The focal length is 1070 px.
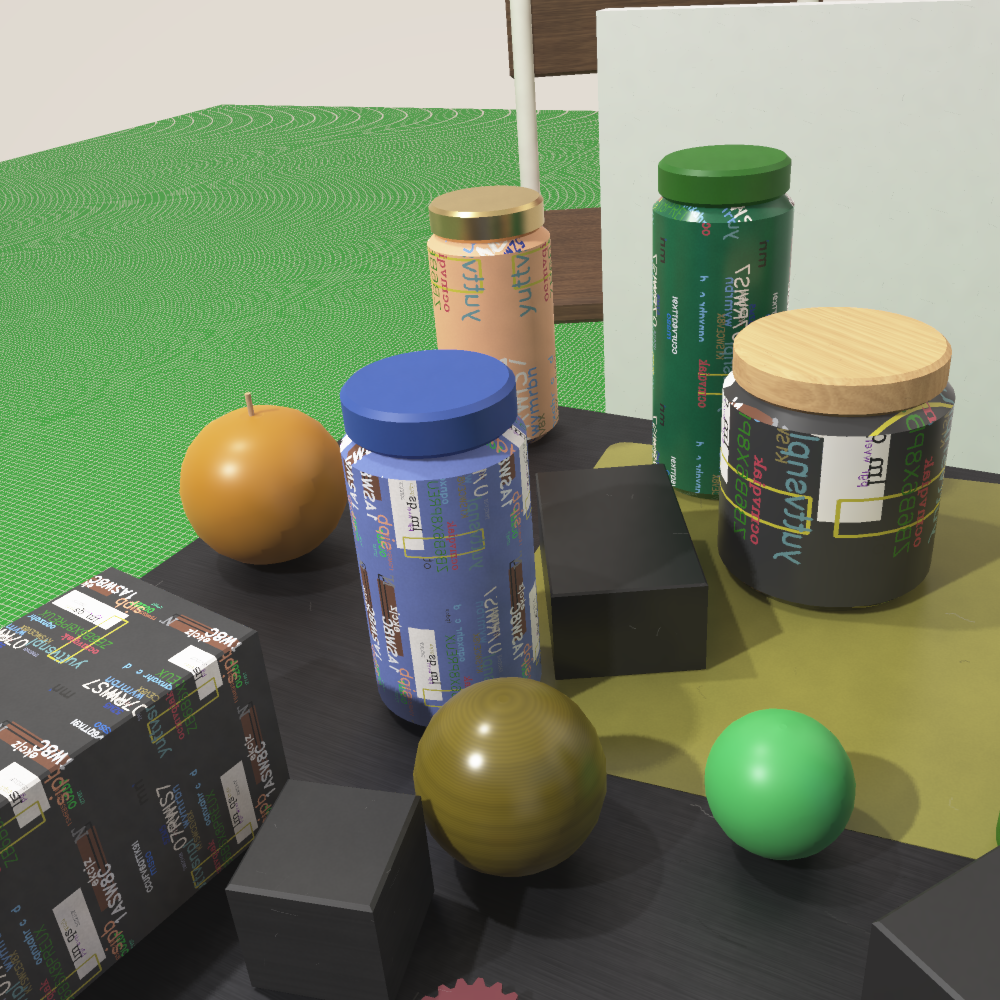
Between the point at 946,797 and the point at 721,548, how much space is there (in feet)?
0.468

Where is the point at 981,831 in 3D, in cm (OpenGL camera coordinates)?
(14.4, -9.9, -31.9)

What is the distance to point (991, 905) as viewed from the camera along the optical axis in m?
0.192

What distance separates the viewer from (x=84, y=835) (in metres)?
0.279

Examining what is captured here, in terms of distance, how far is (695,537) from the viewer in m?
0.476

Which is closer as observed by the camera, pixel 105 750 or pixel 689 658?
pixel 105 750

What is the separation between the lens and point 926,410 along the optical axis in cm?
38.4

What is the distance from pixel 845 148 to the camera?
2.495 ft

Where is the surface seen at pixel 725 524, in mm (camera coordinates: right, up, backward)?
(92, -10, -436)

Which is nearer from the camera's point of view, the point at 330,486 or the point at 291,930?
the point at 291,930

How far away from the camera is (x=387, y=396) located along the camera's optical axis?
0.327 meters

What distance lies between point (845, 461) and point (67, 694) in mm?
267

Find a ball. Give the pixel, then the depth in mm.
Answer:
(780, 784), 293 mm

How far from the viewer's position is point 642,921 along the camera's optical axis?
0.300m

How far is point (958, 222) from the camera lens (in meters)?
0.747

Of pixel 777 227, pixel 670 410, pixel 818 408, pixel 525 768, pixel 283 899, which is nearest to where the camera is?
pixel 283 899

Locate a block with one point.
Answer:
[619, 574]

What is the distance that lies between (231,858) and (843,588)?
0.241m

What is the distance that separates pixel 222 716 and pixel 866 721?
213 mm
